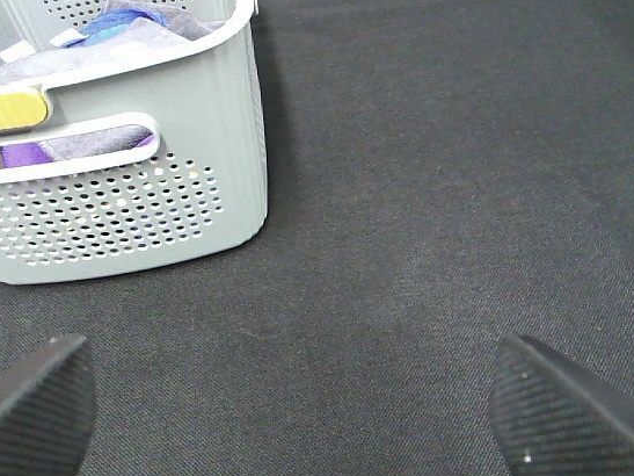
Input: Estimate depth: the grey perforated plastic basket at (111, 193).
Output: I'd say 13.3 inches.
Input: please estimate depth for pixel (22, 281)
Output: Depth: 15.7 inches.
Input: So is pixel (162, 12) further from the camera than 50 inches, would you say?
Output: no
